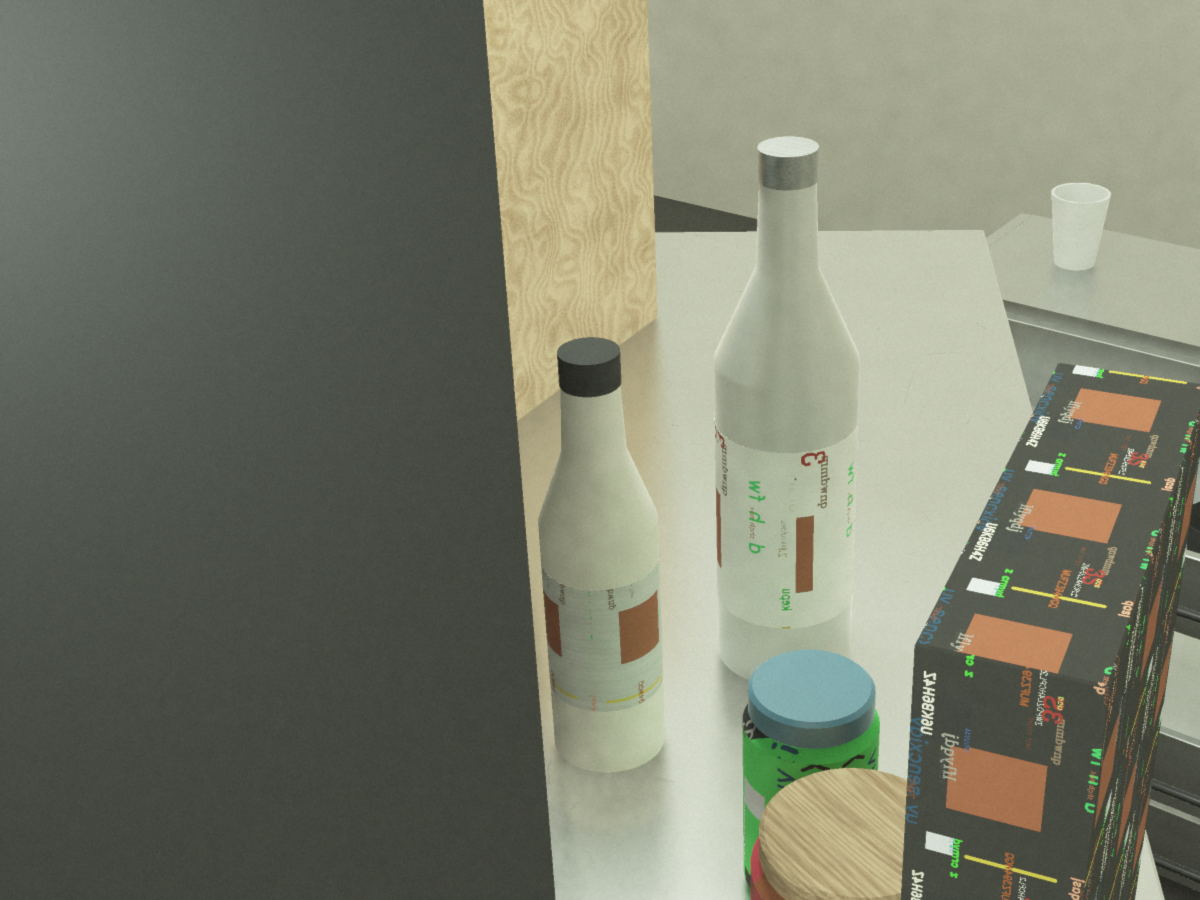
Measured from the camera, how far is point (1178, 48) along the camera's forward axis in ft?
9.92

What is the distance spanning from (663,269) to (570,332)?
0.22 meters

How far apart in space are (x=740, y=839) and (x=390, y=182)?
0.50 meters

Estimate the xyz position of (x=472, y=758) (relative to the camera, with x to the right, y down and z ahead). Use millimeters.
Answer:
(-39, 95, 521)

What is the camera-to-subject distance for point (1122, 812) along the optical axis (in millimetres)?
589

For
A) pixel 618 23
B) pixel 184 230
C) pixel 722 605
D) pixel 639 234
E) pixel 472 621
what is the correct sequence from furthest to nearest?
1. pixel 639 234
2. pixel 618 23
3. pixel 722 605
4. pixel 472 621
5. pixel 184 230

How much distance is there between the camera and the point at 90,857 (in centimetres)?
52.8

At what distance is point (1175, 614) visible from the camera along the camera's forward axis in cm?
66.2

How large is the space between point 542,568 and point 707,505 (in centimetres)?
28.5

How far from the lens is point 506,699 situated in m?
0.51

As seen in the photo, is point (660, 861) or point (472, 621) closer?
point (472, 621)

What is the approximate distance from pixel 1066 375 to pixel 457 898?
29.2 centimetres

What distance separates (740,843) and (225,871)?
0.36 m

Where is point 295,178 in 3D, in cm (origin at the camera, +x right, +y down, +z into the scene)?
(-7.7, -6.9, 42.7)

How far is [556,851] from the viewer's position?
2.740ft

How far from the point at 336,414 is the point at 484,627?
8.2cm

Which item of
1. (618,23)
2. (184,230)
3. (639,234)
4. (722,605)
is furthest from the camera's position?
(639,234)

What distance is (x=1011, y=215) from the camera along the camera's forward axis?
3373mm

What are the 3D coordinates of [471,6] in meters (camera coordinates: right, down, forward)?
(-0.031, -0.107, 0.409)

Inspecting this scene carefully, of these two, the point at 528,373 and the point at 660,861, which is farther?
the point at 528,373

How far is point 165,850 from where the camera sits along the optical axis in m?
0.53

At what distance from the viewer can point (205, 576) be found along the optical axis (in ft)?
1.58

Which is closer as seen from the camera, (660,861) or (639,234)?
(660,861)
